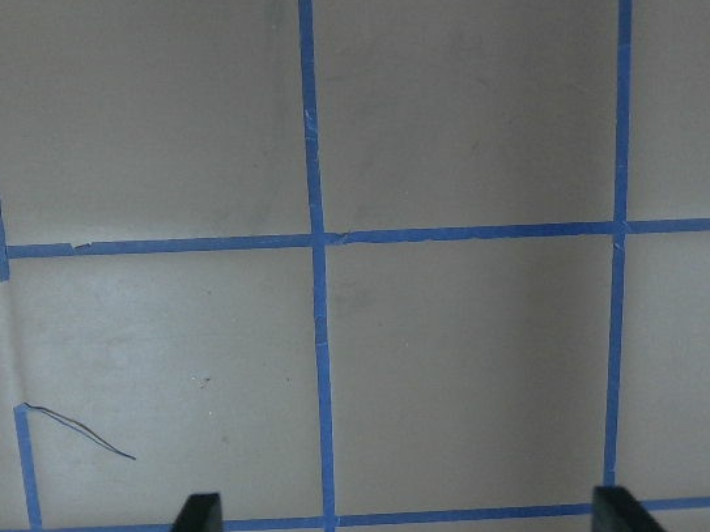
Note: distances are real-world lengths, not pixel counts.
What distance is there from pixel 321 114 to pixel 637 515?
1.265 ft

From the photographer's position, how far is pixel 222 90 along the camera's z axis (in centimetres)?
45.8

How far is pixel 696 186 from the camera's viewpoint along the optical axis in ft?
1.568

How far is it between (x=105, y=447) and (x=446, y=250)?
0.322 m

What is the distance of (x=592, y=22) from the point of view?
45.8 centimetres

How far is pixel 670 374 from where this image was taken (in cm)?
50.0

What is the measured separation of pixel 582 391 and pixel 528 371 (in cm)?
4.9

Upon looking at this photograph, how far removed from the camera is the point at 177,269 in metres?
0.476

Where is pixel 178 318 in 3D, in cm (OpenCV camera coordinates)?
(-14.0, 4.2, 48.2)

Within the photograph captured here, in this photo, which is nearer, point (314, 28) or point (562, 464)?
point (314, 28)

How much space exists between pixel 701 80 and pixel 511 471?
13.58 inches

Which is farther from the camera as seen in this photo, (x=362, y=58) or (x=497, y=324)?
(x=497, y=324)

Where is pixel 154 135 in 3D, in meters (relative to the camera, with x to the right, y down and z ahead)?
(-0.151, -0.098, 0.461)

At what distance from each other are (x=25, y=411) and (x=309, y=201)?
287 millimetres

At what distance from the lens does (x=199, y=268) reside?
0.477 m

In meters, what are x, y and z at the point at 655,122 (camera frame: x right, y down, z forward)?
(0.232, -0.111, 0.470)

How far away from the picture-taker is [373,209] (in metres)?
0.474

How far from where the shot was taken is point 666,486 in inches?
20.29

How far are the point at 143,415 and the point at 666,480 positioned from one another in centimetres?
44.6

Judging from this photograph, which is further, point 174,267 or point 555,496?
point 555,496

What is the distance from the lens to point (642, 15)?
458 mm
